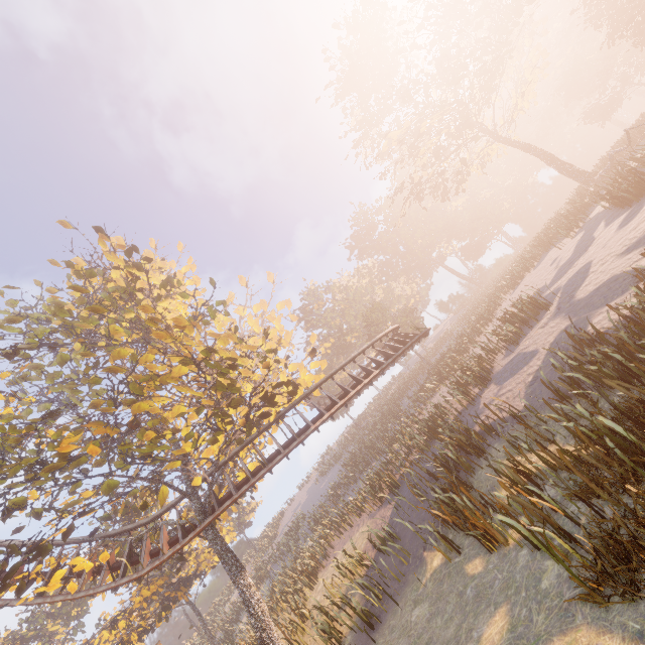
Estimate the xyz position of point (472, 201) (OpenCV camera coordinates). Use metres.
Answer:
(36.57, -29.68, 78.81)

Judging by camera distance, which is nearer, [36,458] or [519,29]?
[36,458]

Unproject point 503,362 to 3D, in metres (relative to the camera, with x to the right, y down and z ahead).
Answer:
(9.10, 2.00, 16.22)

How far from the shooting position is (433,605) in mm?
8008

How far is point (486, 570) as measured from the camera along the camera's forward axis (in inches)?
281

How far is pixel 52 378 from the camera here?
14.9 metres

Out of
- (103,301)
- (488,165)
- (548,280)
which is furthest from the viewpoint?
(488,165)

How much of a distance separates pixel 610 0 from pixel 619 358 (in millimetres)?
34901

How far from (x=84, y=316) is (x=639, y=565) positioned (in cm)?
1800

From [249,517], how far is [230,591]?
31.8ft

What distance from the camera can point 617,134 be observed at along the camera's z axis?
66.1 meters

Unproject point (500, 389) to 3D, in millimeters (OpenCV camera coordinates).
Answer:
(7601, 2864, 13781)

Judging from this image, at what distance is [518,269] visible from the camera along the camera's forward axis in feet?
104

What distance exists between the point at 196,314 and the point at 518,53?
34938mm

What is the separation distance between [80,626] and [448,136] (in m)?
68.0

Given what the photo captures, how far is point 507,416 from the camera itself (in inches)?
446

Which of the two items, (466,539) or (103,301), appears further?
(103,301)

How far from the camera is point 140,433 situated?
12188 millimetres

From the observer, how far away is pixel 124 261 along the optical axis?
54.4 ft

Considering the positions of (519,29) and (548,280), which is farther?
(519,29)

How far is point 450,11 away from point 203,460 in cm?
3324

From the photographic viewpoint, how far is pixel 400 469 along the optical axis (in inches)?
728

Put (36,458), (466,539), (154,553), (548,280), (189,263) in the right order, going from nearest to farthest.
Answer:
(466,539), (36,458), (154,553), (548,280), (189,263)
